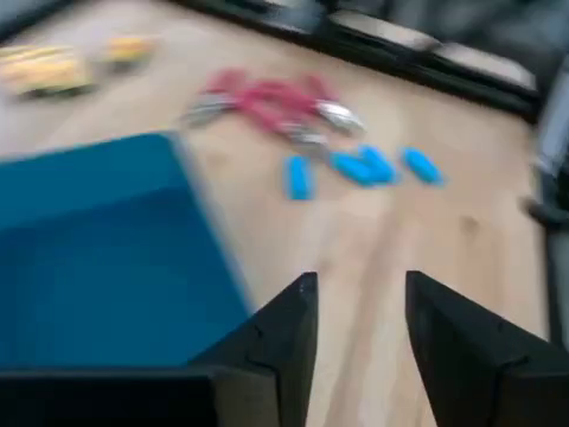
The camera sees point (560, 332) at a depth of 35.3 centimetres.
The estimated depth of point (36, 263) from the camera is 35.1 centimetres.
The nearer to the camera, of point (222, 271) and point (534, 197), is point (222, 271).
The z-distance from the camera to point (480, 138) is 53.6 centimetres.
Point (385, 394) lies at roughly 30.5 centimetres from the camera.
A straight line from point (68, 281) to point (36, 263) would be 3.4 centimetres long.
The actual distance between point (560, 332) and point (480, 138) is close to 29.4 centimetres.
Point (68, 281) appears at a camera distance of 34.3 centimetres.
